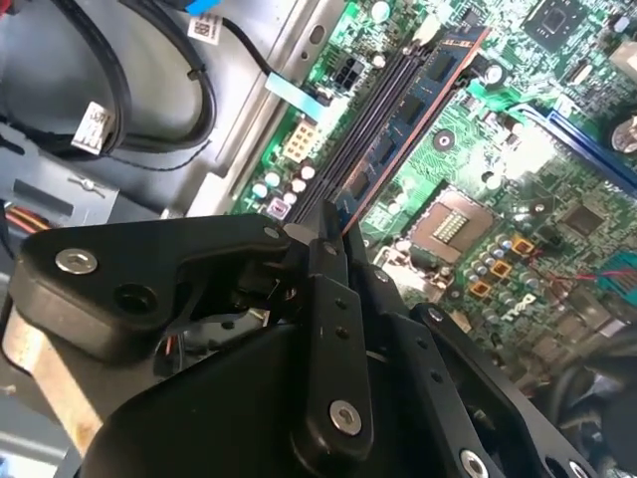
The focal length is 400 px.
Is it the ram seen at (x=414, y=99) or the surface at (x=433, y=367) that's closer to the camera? The surface at (x=433, y=367)
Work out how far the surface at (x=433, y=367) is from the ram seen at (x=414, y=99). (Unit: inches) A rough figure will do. 4 in
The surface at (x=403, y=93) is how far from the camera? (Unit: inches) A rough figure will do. 8 in
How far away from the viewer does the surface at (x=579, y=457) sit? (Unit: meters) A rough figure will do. 0.08 m
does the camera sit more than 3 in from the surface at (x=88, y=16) Yes
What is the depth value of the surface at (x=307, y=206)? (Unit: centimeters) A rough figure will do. 22 cm
